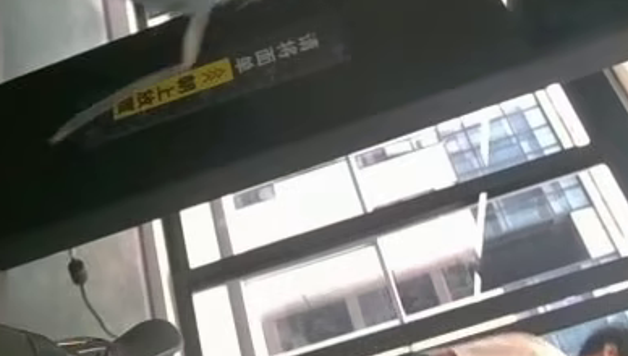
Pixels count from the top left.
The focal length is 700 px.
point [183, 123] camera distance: 47.1 cm
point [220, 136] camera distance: 46.1 cm
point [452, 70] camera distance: 45.2 cm
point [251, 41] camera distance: 49.0 cm
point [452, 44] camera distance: 46.0 cm
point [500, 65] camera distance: 44.9 cm
